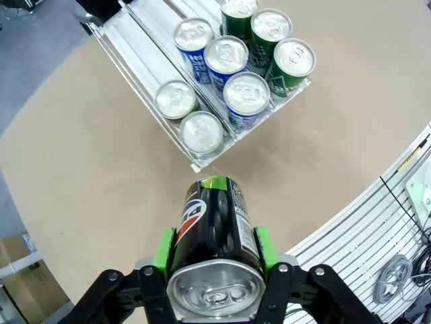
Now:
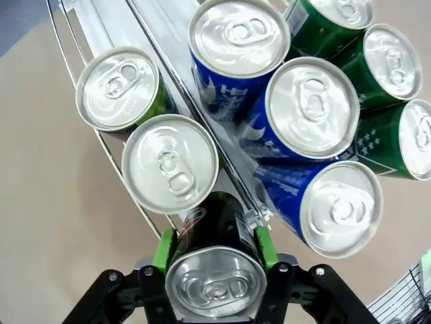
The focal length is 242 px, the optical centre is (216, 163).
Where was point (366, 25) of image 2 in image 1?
[253, 14]
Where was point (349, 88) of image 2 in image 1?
[242, 43]
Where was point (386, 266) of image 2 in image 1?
[351, 177]
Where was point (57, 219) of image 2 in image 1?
[109, 165]
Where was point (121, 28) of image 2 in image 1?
[140, 43]
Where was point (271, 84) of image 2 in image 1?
[206, 50]
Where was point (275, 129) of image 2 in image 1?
[210, 66]
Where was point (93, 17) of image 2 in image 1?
[121, 39]
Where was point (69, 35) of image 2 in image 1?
[107, 52]
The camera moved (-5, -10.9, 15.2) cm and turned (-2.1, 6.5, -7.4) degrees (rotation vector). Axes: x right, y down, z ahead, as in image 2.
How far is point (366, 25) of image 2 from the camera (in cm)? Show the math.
In image 1: (253, 14)
Lens distortion: too large to triangulate
Depth by eye ≈ 11.3 cm
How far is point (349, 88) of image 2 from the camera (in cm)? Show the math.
In image 1: (242, 43)
Lens distortion: too large to triangulate
Depth by eye ≈ 11.1 cm
